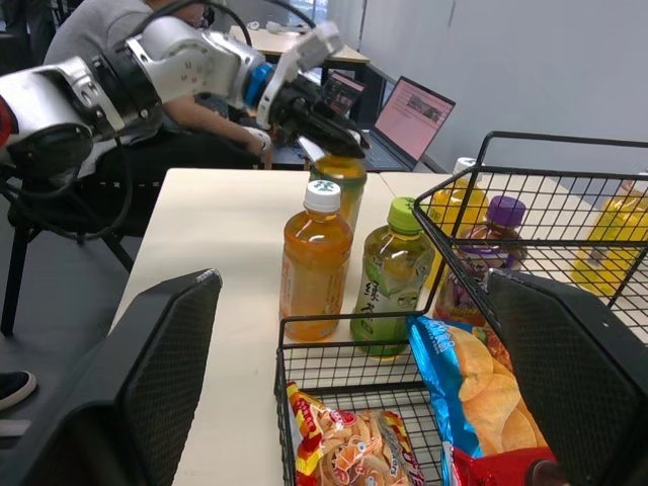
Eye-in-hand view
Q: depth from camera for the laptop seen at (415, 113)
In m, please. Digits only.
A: 1.190
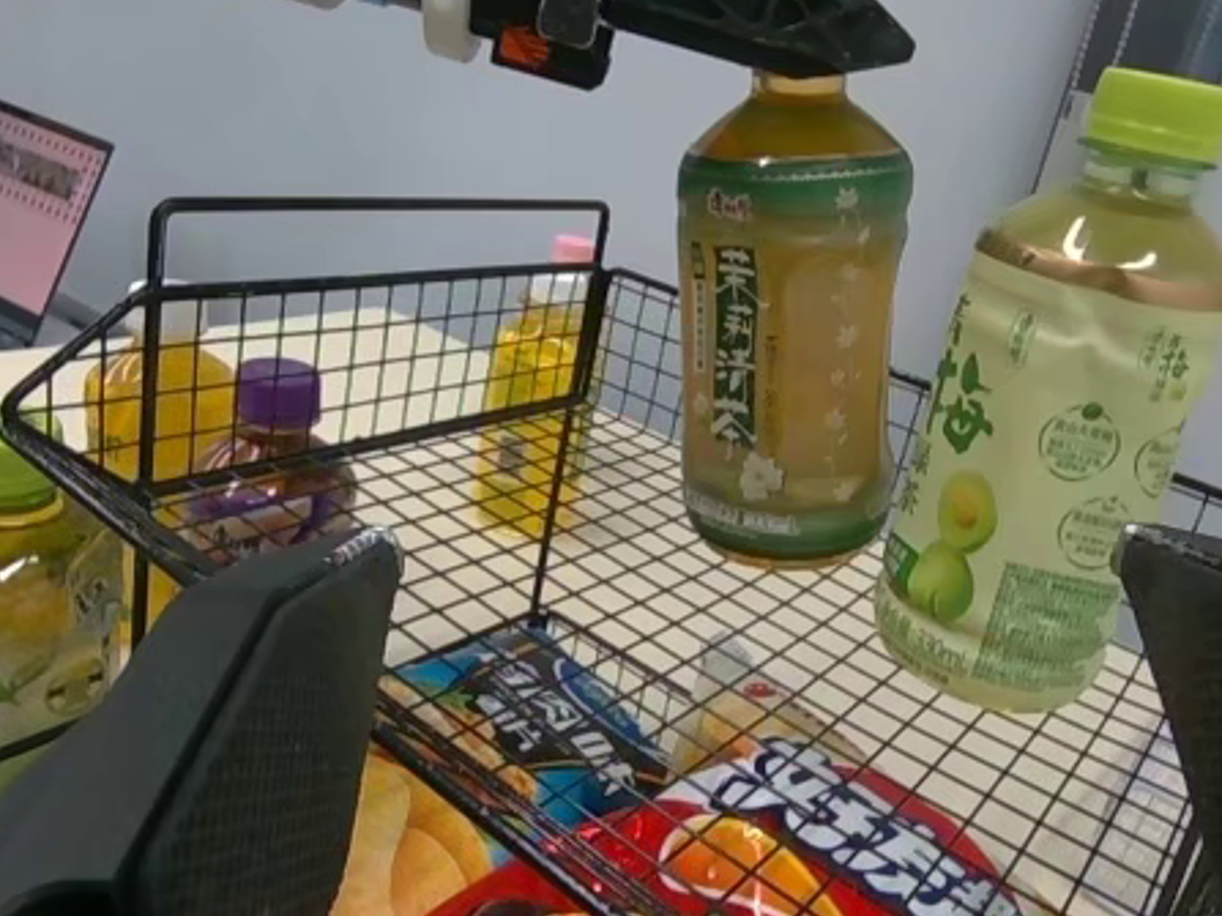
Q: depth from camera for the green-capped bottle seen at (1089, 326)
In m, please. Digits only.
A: 0.224
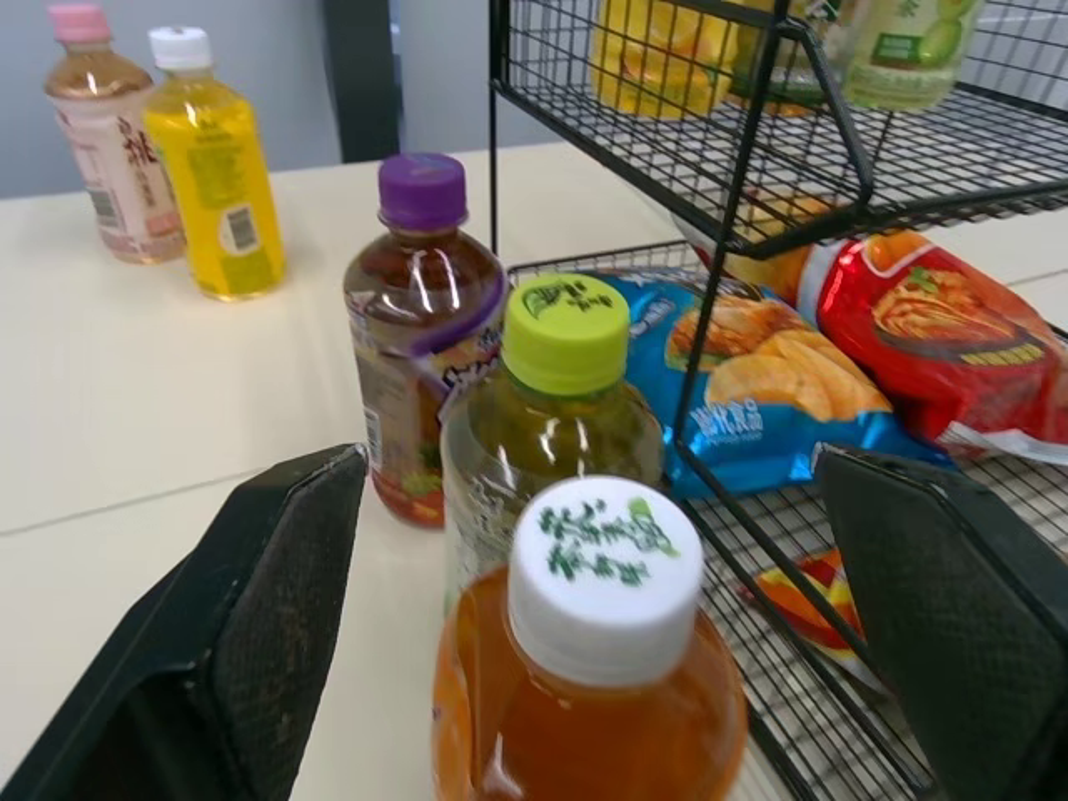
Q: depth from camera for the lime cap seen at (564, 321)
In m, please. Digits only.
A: 0.153
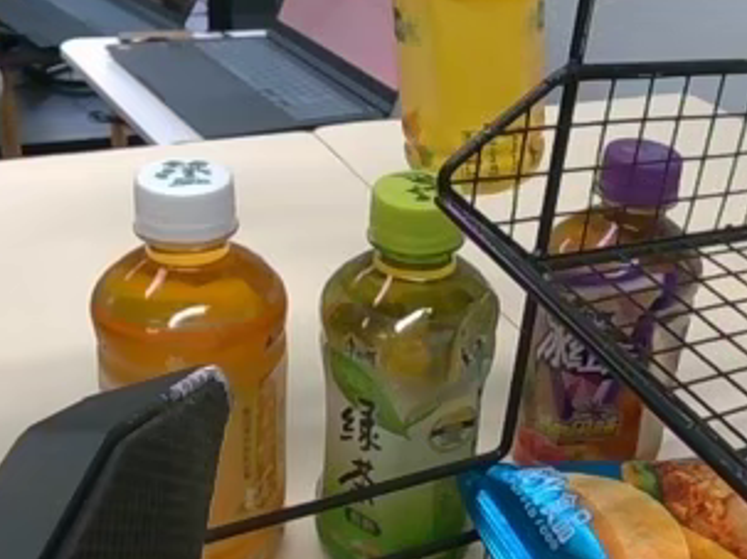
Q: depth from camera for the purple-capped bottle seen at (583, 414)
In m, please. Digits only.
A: 0.370
